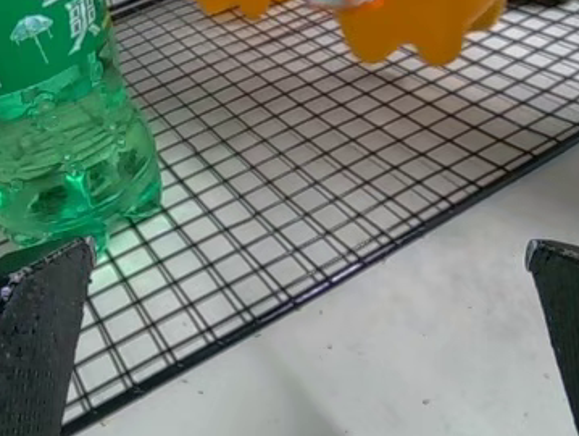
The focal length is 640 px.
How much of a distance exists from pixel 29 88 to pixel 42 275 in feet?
0.386

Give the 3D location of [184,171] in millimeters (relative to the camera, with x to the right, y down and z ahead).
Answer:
(-43, -19, 257)

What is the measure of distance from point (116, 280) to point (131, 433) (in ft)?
0.207

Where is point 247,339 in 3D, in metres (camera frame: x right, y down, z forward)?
(-0.012, 0.035, 0.185)

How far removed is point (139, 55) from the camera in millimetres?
345

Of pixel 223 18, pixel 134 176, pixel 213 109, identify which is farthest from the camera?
pixel 223 18

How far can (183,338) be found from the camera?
0.623ft

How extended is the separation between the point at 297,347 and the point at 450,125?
0.386 feet

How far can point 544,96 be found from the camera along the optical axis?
0.838 ft

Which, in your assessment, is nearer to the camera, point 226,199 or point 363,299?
point 363,299

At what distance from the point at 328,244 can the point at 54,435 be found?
13.5 centimetres

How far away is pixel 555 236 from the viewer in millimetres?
198

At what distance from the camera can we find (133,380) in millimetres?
180

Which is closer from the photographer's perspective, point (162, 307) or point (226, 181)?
point (162, 307)

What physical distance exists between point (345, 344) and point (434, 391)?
0.027 m

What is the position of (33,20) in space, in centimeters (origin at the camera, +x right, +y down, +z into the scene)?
(-7.1, -5.5, 17.1)

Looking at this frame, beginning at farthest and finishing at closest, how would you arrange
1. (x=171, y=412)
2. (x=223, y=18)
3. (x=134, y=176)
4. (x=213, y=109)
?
(x=223, y=18) > (x=213, y=109) > (x=134, y=176) > (x=171, y=412)

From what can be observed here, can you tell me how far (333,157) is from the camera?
248mm

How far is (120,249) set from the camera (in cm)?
22.6

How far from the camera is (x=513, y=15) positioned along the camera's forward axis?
1.019 feet

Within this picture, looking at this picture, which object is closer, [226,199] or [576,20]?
[226,199]

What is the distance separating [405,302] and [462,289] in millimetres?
17

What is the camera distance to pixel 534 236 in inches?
7.84
